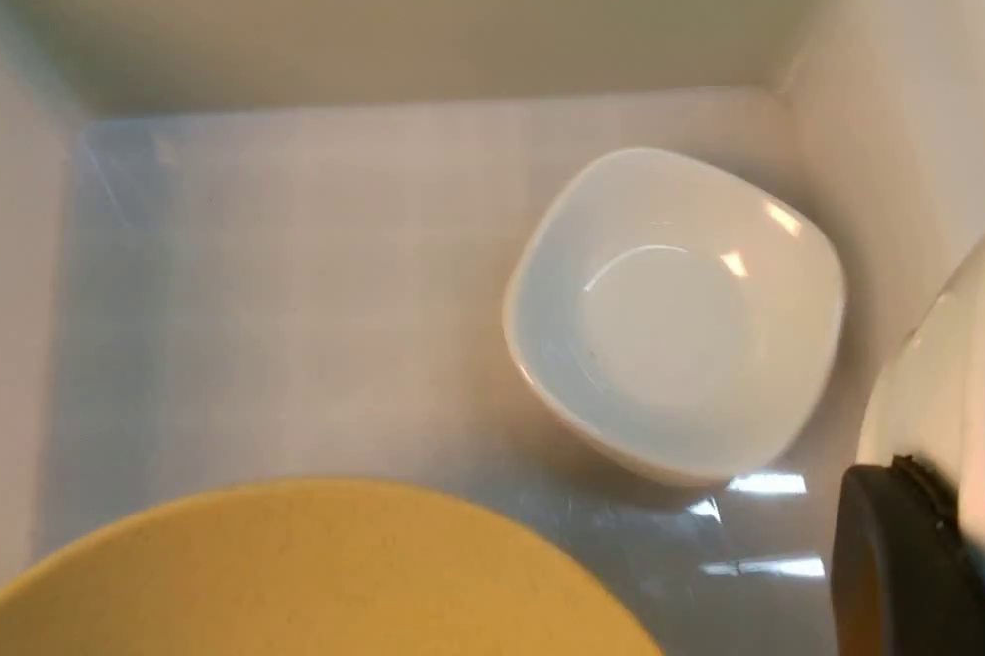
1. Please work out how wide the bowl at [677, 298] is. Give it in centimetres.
12.7 centimetres
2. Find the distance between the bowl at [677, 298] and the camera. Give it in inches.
14.6 inches
